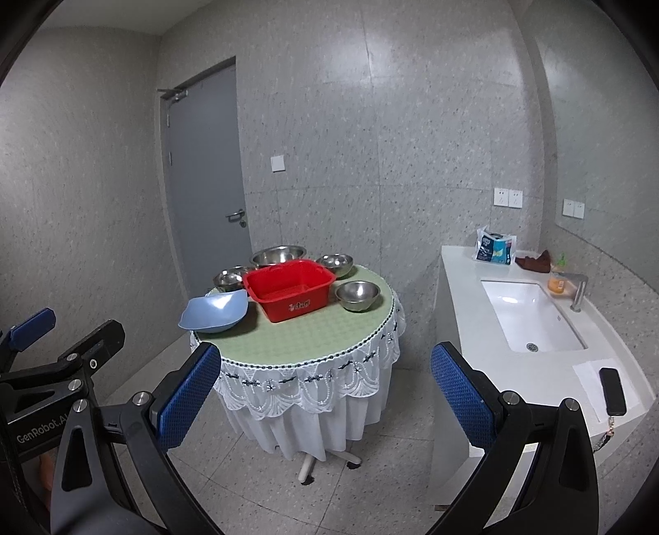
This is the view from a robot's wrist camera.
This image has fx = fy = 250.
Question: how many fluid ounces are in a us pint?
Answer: there are 16 us fluid ounces in a us pint.

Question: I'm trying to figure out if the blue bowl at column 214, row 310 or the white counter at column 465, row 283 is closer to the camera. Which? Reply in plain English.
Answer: For the blue bowl at column 214, row 310 versus the white counter at column 465, row 283, closer to the camera is the blue bowl.

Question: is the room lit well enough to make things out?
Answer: yes, the room is evenly lit and things are easy to make out.

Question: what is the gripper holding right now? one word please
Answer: nothing

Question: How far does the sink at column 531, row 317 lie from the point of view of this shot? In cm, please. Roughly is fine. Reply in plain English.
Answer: The sink at column 531, row 317 appears at a camera distance of 69 centimeters.

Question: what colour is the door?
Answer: the door is grey.

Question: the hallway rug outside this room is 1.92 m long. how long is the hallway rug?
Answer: the hallway rug is 1.92 m long.

